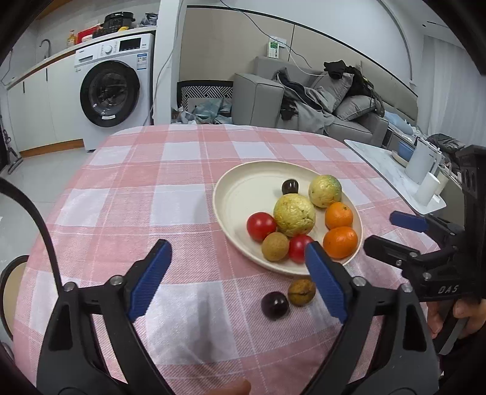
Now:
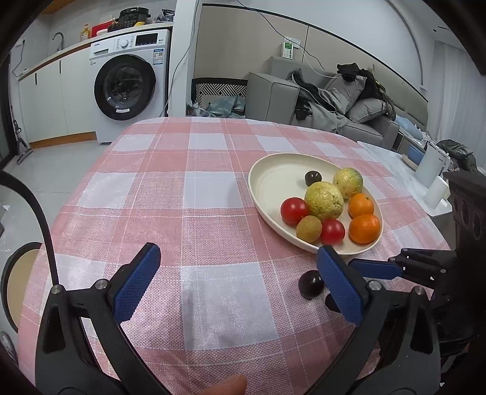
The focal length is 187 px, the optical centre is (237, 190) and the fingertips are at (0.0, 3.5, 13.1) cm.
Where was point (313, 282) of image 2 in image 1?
[275, 304]
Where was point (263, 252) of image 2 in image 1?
[226, 270]
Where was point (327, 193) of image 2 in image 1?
[295, 207]
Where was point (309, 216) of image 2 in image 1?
[275, 233]
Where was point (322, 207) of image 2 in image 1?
[290, 222]
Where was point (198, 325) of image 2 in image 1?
[160, 341]
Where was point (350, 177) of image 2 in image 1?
[326, 186]
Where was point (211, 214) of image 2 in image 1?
[177, 230]
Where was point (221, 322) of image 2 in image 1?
[181, 340]
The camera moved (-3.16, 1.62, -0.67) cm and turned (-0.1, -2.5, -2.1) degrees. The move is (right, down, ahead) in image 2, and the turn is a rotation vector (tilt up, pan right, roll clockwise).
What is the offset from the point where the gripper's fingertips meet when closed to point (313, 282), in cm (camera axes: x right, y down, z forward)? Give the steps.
Match in image 1: (275, 304)
Lens distortion: too large to triangulate
Depth ≈ 13.3 cm
Right of the camera ≈ 6.3 cm
Down from the camera ≈ 7.7 cm
Offset = (right, down, depth) - fingertips = (6.3, 7.7, 13.3) - (0.0, 3.5, 13.1) = (6.3, 4.2, 0.2) cm
Between the fingers? no
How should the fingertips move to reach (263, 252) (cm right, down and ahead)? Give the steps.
Match in image 1: (226, 270)
Lens distortion: small
Without the rotation = (226, 270) rotated by (0.1, 2.5, 2.1) degrees = (231, 269)
Shift in x = 231 - 263 = -32 px
Pixels from centre = 231 - 237 = -6 px
Depth = (focal length * move right - pixels from centre * move ahead) / shift = (187 * (-3.16) - (-6) * (-0.67)) / (-32) = (-590.92 - 4.02) / (-32) = -594.94 / (-32) = 18.6 cm
Right of the camera ≈ 2.6 cm
Down from the camera ≈ 6.4 cm
Offset = (right, down, depth) - fingertips = (2.6, 6.4, 18.6) - (0.0, 3.5, 13.1) = (2.6, 2.9, 5.5) cm
Between the fingers? no
